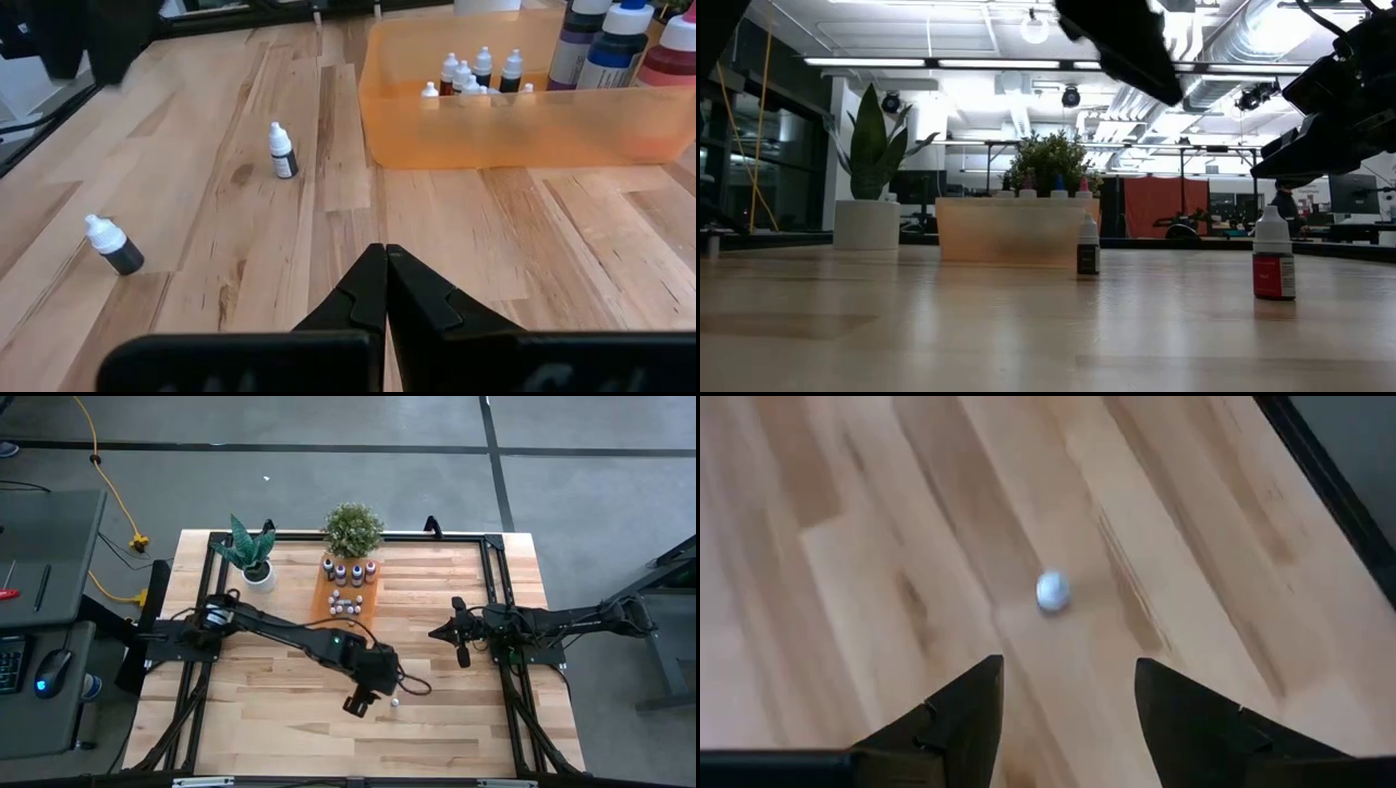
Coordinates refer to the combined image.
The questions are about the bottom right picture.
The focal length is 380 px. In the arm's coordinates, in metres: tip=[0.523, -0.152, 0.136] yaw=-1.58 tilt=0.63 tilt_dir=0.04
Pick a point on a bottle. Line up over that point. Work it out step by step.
Bottle: at (1051, 591)
Where the gripper would land: (1069, 700)
Gap right in the image ≈ -0.008 m
Gap up in the image ≈ 0.052 m
Image right, in the arm's axes = (cos(yaw), sin(yaw)) = (cos(-1.58), sin(-1.58)) = (-0.009, -1.000)
Image up, in the arm's axes = (-sin(yaw), cos(yaw)) = (1.000, -0.009)
Move = gap right * image right + gap up * image up = -0.008 * (-0.009, -1.000) + 0.052 * (1.000, -0.009) = (0.052, 0.008) m
Goal = tip + move = (0.523, -0.152) + (0.052, 0.008) = (0.575, -0.144) m
Length of the move = sqrt(0.052^2 + 0.008^2) = 0.053 m
Already lined up (within 0.02 m)? 0.053 >= 0.02, so no
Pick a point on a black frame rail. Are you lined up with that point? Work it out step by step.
Black frame rail: at (1357, 513)
Where the gripper would land: (1069, 700)
Gap right in the image ≈ 0.188 m
Gap up in the image ≈ 0.114 m
Image right, in the arm's axes = (cos(yaw), sin(yaw)) = (cos(-1.58), sin(-1.58)) = (-0.009, -1.000)
Image up, in the arm's axes = (-sin(yaw), cos(yaw)) = (1.000, -0.009)
Move = gap right * image right + gap up * image up = 0.188 * (-0.009, -1.000) + 0.114 * (1.000, -0.009) = (0.112, -0.189) m
Goal = tip + move = (0.523, -0.152) + (0.112, -0.189) = (0.635, -0.341) m
Length of the move = sqrt(0.112^2 + (-0.189)^2) = 0.220 m
Lined up (within 0.02 m)? 0.220 >= 0.02, so no
